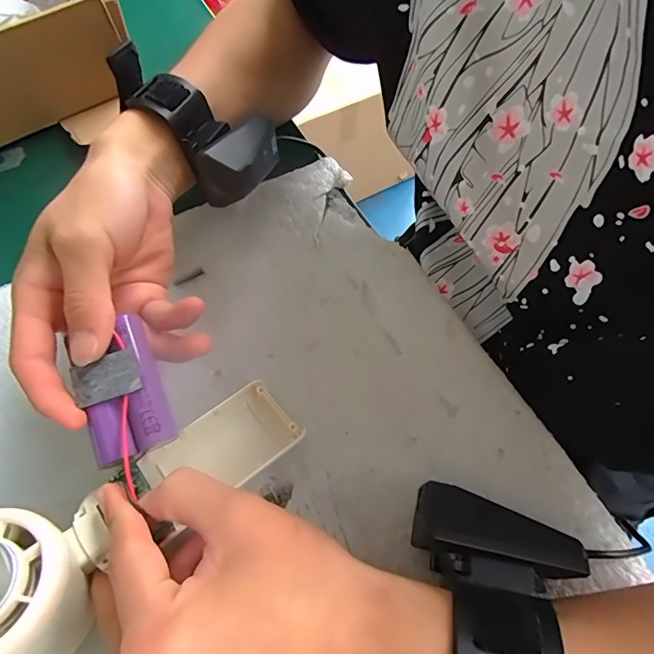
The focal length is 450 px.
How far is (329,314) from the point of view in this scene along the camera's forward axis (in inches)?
10.81

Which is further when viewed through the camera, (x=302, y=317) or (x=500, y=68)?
(x=302, y=317)

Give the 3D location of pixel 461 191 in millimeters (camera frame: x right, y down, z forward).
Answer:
(72, -73, 240)

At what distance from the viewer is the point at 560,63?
197 millimetres

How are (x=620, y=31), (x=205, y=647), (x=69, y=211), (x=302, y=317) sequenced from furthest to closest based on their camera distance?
(x=302, y=317) > (x=69, y=211) > (x=620, y=31) > (x=205, y=647)

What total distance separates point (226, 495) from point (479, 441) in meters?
0.14

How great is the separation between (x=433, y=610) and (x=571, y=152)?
20.6cm

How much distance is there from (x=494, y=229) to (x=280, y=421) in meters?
0.15

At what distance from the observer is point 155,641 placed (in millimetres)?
134

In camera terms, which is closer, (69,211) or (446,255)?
(69,211)

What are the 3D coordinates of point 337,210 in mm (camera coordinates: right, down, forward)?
(7, -82, 314)

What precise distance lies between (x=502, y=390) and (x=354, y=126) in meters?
0.93

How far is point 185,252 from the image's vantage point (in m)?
0.29

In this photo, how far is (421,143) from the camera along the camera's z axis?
0.820 ft

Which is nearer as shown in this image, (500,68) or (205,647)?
(205,647)

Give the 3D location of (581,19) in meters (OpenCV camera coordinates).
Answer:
(0.103, -0.124, 0.181)

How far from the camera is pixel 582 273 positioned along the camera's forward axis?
232mm

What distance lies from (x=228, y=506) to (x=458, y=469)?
0.12m

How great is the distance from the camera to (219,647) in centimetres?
13.8

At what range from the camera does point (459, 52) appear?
213mm

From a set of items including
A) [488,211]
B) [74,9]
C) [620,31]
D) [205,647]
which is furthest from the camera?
[74,9]

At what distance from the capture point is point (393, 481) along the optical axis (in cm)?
23.4
